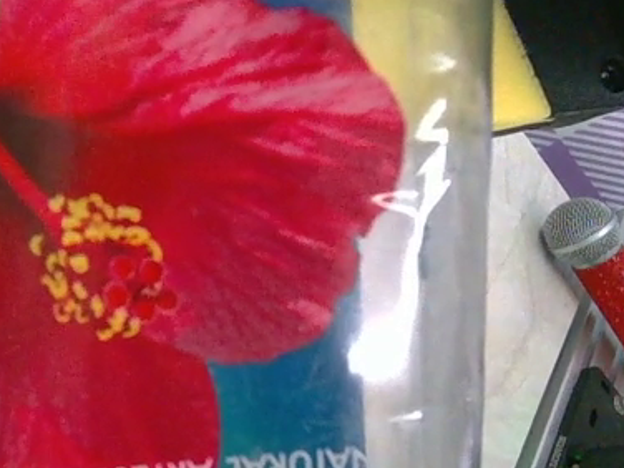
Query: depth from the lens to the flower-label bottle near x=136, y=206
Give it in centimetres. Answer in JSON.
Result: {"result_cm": 4.7}
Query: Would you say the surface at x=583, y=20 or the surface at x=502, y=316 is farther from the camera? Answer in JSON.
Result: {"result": "surface at x=502, y=316"}
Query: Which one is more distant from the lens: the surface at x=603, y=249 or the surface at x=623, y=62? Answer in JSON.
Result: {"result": "surface at x=603, y=249"}
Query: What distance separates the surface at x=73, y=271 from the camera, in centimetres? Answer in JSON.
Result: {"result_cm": 4.6}
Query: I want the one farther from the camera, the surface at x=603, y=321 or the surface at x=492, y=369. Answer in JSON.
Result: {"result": "surface at x=603, y=321"}
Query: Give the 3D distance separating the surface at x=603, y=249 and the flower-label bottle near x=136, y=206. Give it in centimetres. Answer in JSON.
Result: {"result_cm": 50.5}
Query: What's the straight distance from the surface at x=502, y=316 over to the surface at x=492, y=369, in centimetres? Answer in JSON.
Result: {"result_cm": 4.4}
